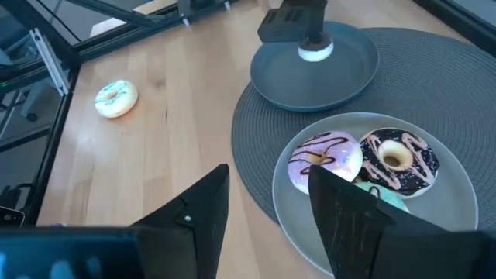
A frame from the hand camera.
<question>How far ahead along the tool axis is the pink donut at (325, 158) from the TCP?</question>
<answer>15.1 centimeters.</answer>
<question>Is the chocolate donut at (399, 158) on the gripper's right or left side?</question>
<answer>Right.</answer>
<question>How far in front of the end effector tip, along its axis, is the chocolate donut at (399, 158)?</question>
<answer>15.2 centimeters.</answer>
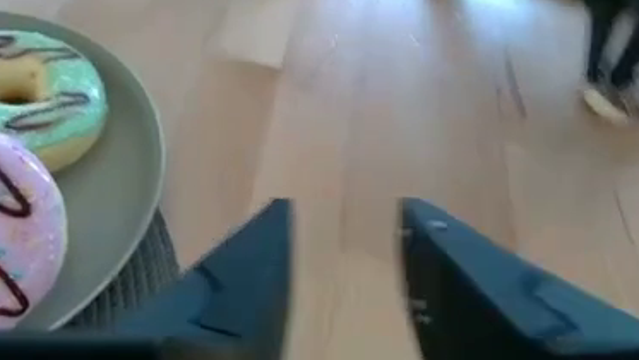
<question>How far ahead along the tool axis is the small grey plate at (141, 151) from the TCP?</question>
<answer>15.4 centimeters.</answer>
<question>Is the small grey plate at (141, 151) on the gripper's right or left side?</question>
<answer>Left.</answer>
